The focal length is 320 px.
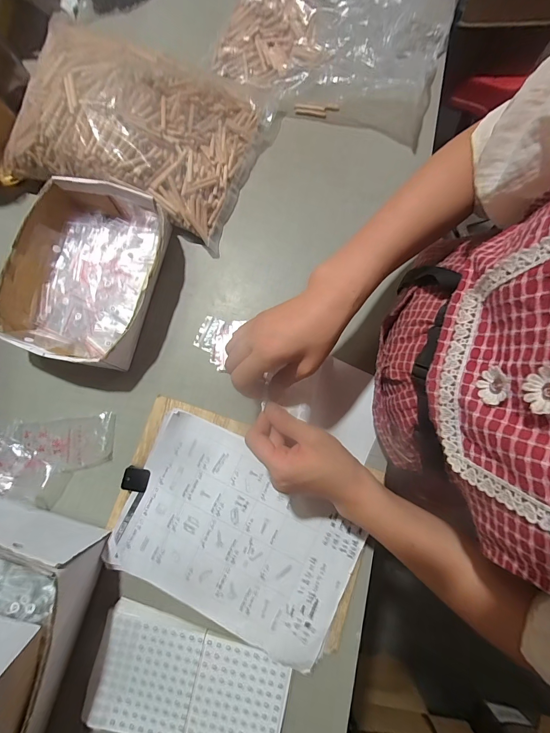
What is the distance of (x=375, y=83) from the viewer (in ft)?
1.52

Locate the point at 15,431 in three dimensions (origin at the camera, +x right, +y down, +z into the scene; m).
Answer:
(-0.351, 0.089, 0.433)

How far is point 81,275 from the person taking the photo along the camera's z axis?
0.46m

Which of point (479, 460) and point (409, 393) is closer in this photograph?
point (479, 460)

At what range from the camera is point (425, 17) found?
1.659ft

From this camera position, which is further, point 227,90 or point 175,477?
point 227,90

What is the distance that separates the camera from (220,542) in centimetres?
40.8

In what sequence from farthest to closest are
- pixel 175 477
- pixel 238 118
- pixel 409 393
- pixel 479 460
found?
pixel 238 118, pixel 175 477, pixel 409 393, pixel 479 460

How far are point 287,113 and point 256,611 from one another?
73.1 cm

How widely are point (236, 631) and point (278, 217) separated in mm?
562

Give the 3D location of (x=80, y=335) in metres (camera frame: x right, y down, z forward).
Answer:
(-0.276, -0.043, 0.457)

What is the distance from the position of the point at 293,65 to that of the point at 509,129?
44.9 cm

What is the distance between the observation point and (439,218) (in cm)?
31.1

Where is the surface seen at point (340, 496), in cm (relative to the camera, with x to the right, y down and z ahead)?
(6.6, 13.0, 32.4)

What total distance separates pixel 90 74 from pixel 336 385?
538 millimetres

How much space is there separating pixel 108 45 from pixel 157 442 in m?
0.56

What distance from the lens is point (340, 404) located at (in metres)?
0.44

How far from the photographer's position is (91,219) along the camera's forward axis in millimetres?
487

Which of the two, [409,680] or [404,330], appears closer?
[404,330]

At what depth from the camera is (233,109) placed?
50.4 cm

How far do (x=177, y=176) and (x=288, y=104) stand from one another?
23.1cm

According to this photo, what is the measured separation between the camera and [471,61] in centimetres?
84.0

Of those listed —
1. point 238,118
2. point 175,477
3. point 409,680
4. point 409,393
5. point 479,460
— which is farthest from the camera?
point 409,680
